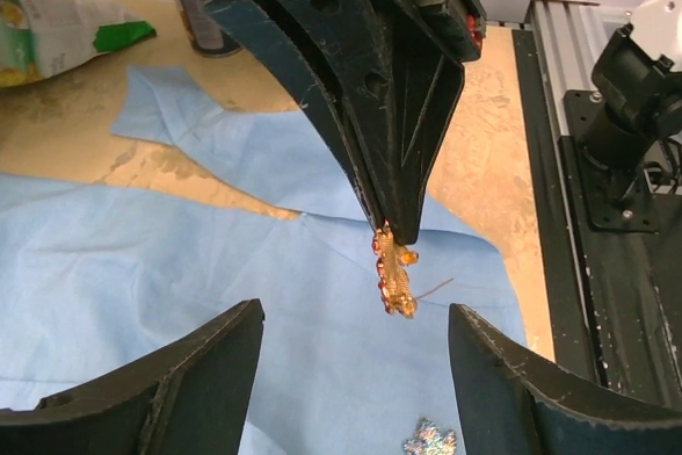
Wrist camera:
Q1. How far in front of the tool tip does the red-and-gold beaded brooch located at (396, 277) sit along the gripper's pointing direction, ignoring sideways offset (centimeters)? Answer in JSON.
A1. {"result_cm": 2.9}

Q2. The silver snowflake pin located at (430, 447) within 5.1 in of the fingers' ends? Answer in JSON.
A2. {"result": false}

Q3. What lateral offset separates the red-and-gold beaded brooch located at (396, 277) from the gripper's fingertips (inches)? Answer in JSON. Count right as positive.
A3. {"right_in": 0.6}

